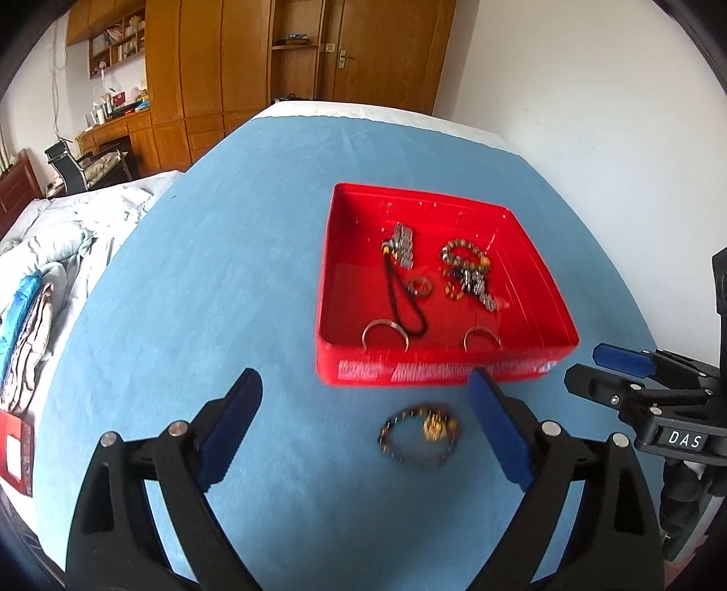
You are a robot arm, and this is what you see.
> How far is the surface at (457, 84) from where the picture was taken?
1597 mm
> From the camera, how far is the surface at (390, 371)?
205 mm
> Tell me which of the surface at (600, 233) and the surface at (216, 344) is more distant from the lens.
the surface at (600, 233)
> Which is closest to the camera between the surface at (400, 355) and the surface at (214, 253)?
the surface at (400, 355)
